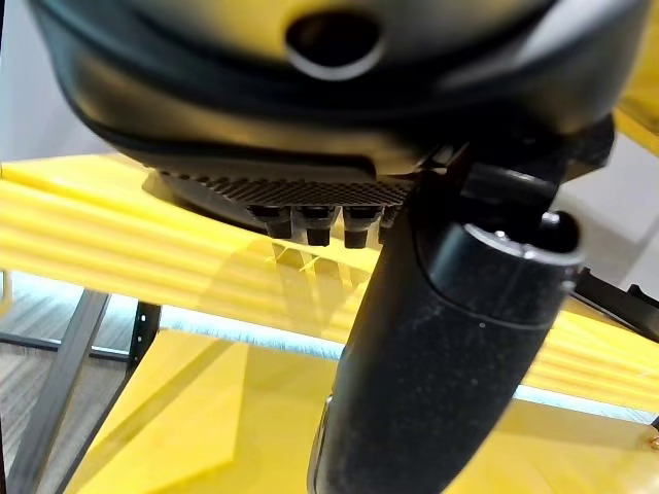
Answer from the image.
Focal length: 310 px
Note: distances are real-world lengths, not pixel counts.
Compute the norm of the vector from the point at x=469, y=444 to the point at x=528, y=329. Straight line: 0.033 metres.
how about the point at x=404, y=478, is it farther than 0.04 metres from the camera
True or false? true
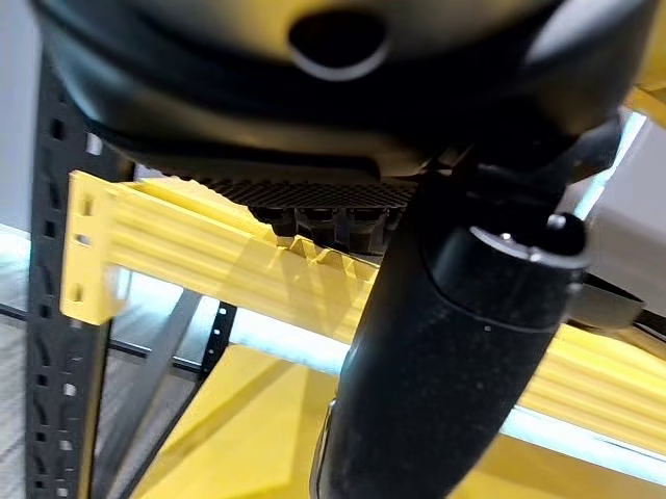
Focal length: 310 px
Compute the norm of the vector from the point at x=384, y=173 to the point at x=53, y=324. Straight line: 0.281 metres.
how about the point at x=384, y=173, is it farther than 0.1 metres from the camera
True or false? false
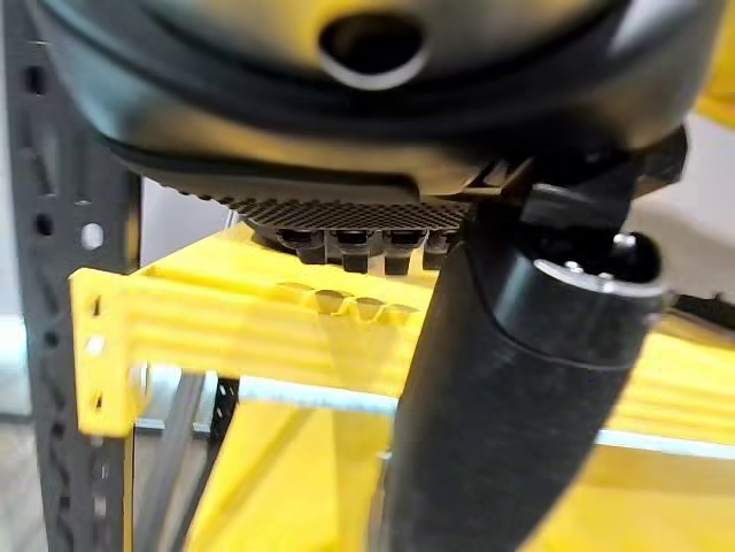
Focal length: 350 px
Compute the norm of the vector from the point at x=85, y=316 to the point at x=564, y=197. Straight line: 0.235 metres.
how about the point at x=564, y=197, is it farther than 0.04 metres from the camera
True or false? true
